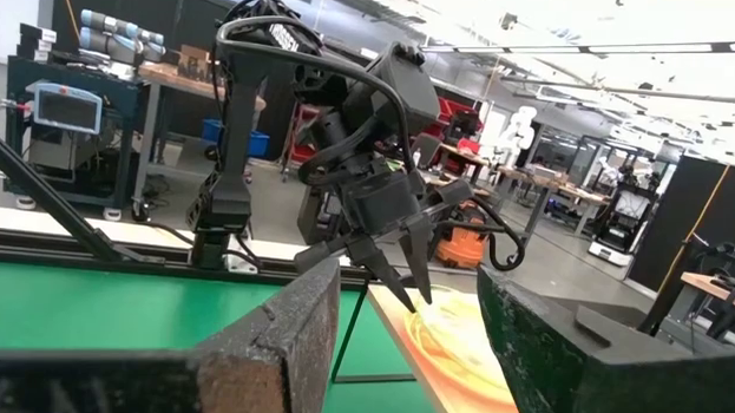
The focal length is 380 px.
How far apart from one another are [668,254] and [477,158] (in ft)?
6.513

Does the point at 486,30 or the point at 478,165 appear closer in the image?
the point at 478,165

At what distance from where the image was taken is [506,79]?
16.510 feet

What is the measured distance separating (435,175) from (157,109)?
2.229 m

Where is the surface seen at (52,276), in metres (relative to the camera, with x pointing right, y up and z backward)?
(-0.422, -0.094, -0.505)

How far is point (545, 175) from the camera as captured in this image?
3.591 metres

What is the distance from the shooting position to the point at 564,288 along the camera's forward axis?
336.4 cm

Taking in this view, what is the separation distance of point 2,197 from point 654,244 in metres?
5.022

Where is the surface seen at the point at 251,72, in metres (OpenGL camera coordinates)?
(-0.166, 0.192, -0.544)

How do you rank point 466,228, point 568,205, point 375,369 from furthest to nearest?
point 568,205 > point 466,228 > point 375,369

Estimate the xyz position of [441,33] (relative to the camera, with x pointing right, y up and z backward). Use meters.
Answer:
(0.930, 2.164, -4.753)

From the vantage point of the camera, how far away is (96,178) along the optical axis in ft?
7.756

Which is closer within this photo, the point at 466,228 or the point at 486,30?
the point at 466,228

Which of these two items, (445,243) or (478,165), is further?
(478,165)

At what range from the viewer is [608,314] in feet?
10.241

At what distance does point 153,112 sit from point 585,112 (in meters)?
5.087

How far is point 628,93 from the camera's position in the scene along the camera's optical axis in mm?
4720

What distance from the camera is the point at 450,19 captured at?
14.955 feet

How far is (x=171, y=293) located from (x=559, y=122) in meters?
5.556

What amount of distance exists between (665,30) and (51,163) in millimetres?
4881

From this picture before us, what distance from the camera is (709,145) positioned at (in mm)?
4645

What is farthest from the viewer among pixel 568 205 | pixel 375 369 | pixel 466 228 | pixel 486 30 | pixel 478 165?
pixel 568 205

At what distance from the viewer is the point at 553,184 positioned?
3443 mm
